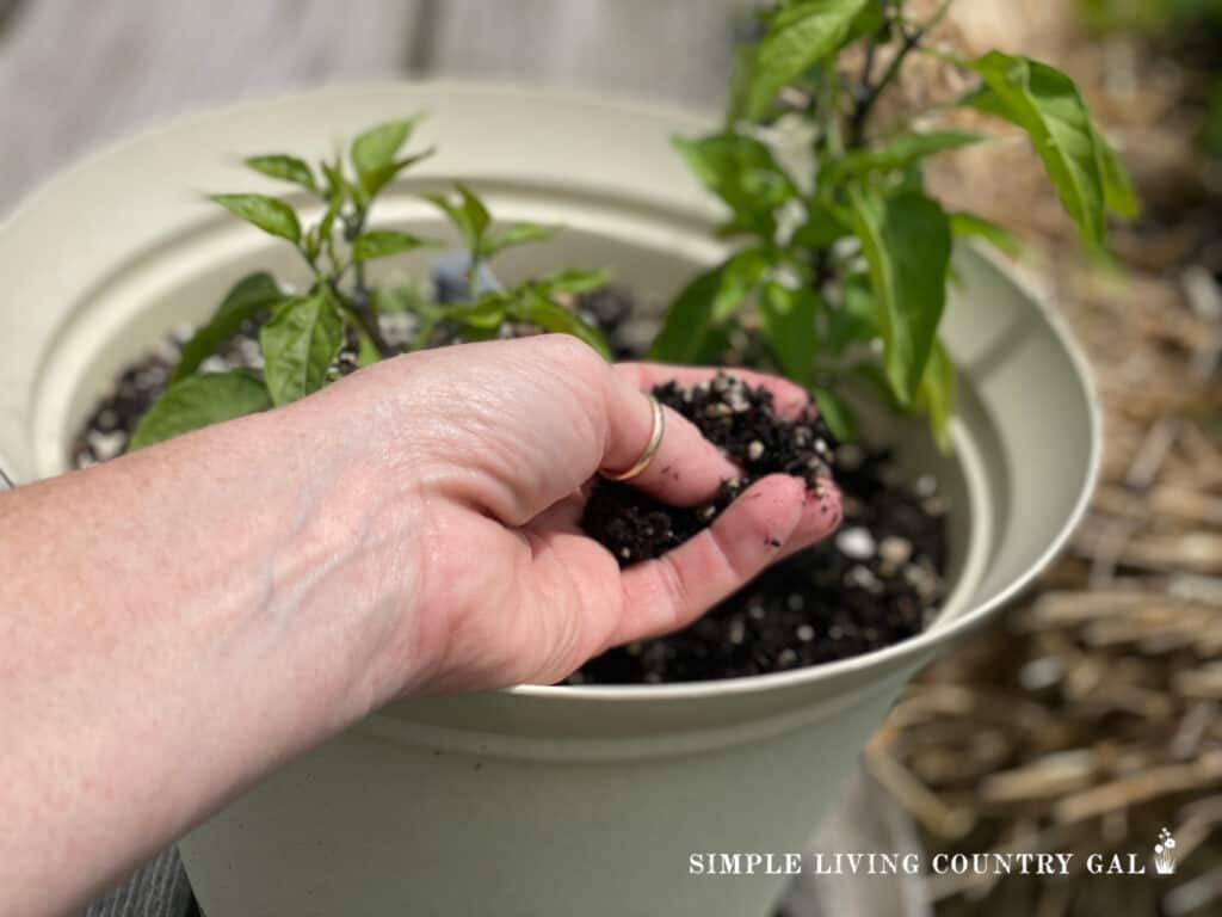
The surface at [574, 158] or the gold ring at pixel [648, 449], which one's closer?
the gold ring at pixel [648, 449]
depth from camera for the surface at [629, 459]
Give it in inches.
about 17.7 in
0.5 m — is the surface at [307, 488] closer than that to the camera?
yes
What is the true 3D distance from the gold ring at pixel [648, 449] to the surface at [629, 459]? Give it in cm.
about 0.5 cm
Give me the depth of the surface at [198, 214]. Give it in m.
about 0.536 m
